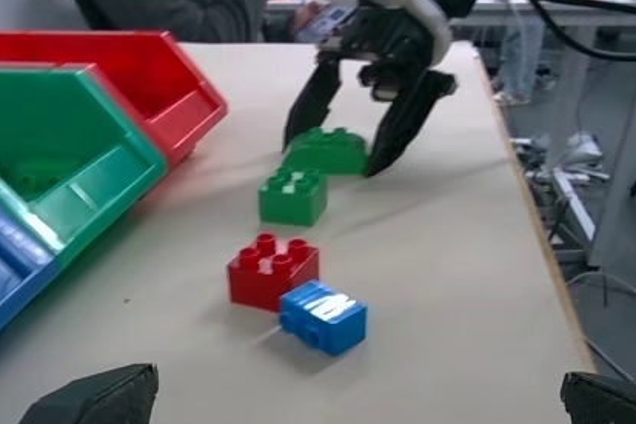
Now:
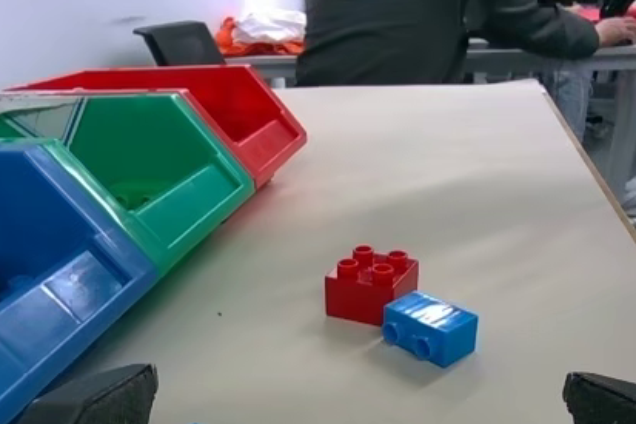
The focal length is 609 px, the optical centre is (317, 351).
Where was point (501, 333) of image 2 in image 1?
[392, 321]
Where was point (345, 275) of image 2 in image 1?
[246, 264]
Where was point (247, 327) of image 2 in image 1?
[151, 315]
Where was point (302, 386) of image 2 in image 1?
[198, 377]
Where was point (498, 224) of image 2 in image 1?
[406, 204]
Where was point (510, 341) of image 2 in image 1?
[399, 329]
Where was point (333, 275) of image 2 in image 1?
[235, 264]
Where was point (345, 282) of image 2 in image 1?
[246, 272]
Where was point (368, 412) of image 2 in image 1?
[258, 403]
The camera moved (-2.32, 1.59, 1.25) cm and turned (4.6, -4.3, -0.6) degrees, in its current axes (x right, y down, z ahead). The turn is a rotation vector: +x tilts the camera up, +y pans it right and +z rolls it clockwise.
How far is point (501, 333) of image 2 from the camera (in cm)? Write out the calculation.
In image 1: (392, 321)
Lens distortion: small
Corrected for the turn = (392, 321) rotated by (-4.6, 4.3, 0.6) degrees = (439, 371)
Parallax in x = 439 - 501 = -62 px
Pixels from centre = 439 - 317 = 122 px
Depth = (focal length × move right - pixels from centre × move ahead) / parallax = (609 × (-2.32) - 122 × 1.25) / (-62) = (-1412.88 - 152.5) / (-62) = -1565.38 / (-62) = 25.2 cm
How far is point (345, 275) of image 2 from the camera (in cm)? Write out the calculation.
In image 1: (246, 264)
Lens distortion: small
Corrected for the turn = (246, 264) rotated by (-4.6, 4.3, 0.6) degrees = (293, 313)
Parallax in x = 293 - 345 = -52 px
Pixels from centre = 293 - 317 = -24 px
Depth = (focal length × move right - pixels from centre × move ahead) / parallax = (609 × (-2.32) - (-24) × 1.25) / (-52) = (-1412.88 - (-30)) / (-52) = -1382.88 / (-52) = 26.6 cm
